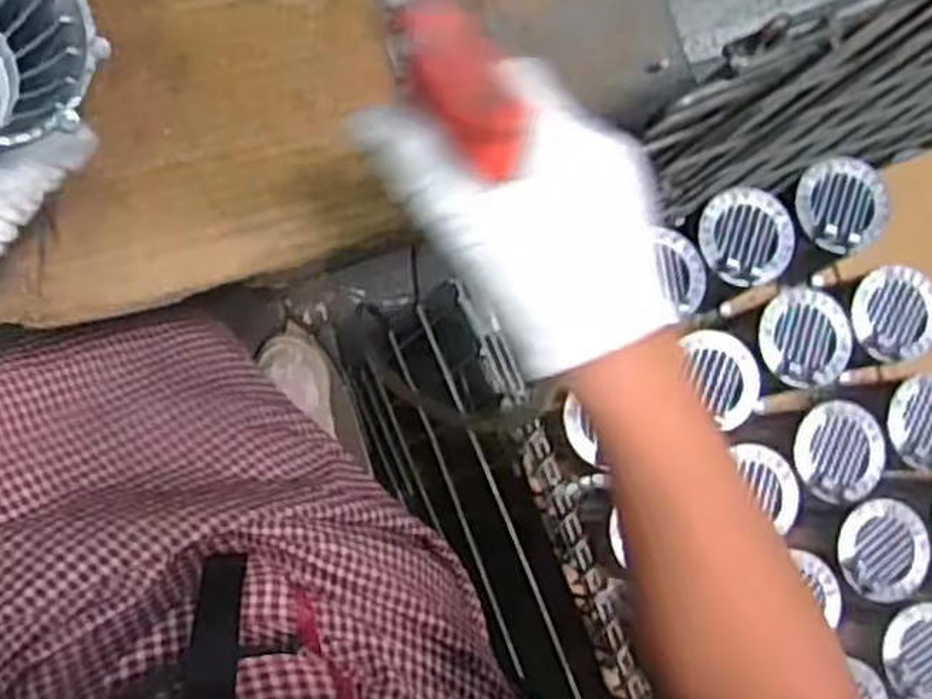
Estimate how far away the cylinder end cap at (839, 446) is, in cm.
78.3
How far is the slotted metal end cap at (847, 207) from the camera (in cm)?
80.8
